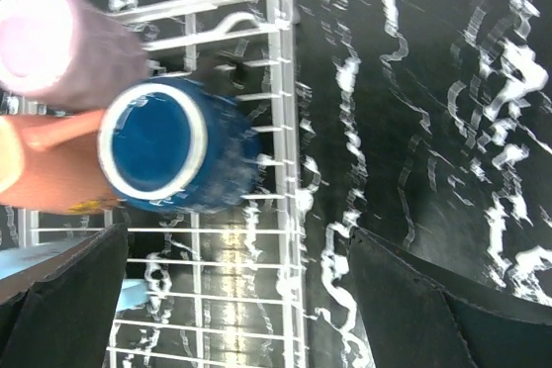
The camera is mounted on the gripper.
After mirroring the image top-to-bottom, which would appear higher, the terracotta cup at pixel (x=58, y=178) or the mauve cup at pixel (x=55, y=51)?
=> the terracotta cup
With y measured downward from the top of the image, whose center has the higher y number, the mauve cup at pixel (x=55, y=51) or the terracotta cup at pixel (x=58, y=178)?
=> the terracotta cup
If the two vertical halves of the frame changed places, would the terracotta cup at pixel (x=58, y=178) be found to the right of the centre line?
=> yes
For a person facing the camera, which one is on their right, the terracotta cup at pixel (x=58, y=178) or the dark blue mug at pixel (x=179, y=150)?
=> the terracotta cup
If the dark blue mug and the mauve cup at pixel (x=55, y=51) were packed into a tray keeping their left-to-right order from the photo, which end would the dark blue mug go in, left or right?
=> right
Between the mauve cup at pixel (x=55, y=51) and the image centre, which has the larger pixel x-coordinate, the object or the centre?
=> the centre
